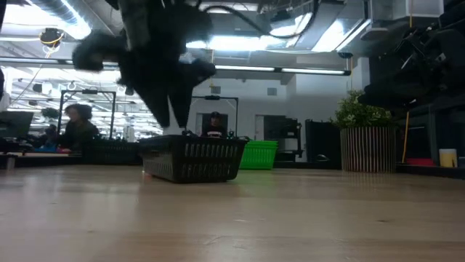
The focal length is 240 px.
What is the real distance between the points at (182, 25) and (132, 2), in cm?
9.3
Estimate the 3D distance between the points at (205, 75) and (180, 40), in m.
0.084
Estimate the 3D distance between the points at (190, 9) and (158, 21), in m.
0.041
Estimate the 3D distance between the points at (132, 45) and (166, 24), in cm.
4.6
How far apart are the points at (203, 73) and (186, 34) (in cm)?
9.7
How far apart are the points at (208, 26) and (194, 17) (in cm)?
2.4
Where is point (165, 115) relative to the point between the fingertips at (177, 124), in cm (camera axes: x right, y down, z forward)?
-1.0, -1.0, -1.7
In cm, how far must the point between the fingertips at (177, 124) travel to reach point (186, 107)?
2.6
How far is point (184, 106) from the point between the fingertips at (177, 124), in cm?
2.6
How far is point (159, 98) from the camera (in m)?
0.273
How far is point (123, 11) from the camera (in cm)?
29.9
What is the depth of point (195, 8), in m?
0.263
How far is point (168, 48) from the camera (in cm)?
29.8
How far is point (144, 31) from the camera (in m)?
0.276
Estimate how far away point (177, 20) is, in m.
0.252
